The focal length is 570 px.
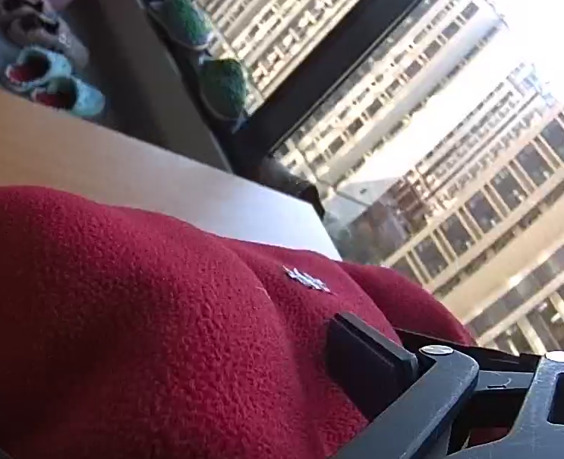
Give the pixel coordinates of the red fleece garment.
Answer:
(107, 289)

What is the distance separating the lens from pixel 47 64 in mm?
1393

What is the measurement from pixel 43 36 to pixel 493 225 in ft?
4.184

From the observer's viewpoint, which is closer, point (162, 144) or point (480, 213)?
point (480, 213)

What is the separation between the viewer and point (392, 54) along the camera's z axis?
1350 millimetres

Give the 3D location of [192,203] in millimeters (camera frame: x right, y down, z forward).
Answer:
(-74, -22, 468)

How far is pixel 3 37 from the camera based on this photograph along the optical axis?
56.25 inches

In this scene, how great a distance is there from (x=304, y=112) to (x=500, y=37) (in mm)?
534

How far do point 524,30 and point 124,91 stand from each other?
3.836 feet

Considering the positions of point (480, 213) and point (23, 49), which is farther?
point (23, 49)

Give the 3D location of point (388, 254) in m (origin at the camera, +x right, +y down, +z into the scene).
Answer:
(0.250, 0.061, 1.321)

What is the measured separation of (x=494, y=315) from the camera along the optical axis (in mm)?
1157

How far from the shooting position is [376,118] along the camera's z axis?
4.471 ft

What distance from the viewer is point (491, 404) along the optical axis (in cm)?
9.3

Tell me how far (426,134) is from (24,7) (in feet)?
3.861

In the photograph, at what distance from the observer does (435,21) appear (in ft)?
4.217

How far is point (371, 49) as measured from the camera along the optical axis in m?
1.350

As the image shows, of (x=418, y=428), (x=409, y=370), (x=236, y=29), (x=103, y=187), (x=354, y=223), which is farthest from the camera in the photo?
(x=236, y=29)
